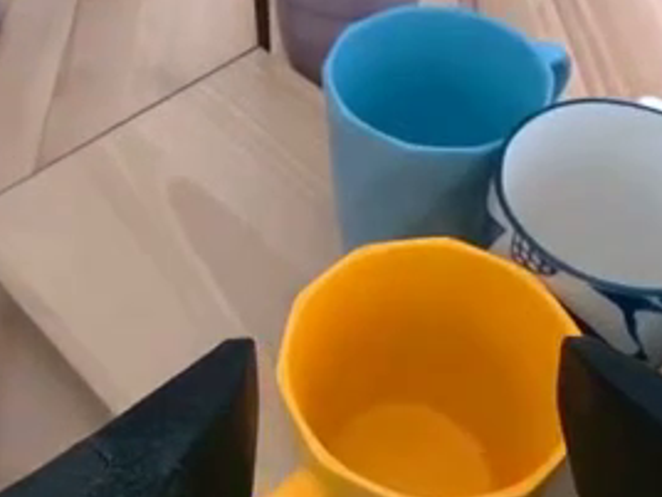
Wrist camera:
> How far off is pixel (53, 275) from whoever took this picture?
About 37.1 centimetres.
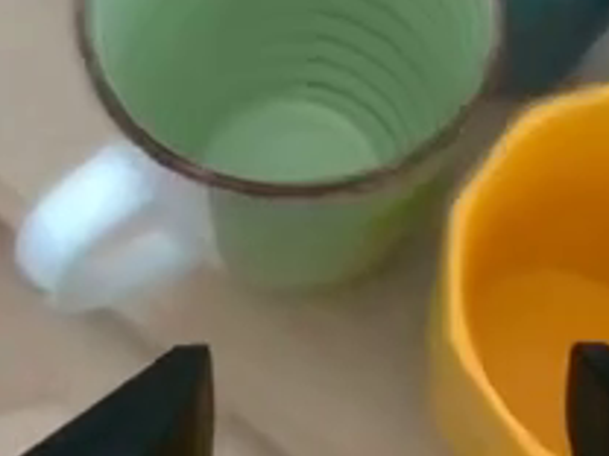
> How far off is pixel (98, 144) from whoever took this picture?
About 30.1 centimetres.
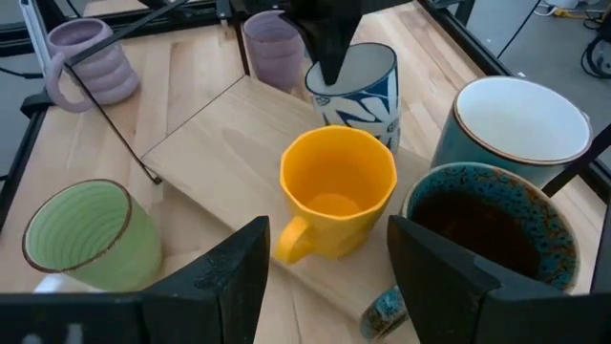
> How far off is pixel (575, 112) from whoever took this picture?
About 23.5 centimetres.
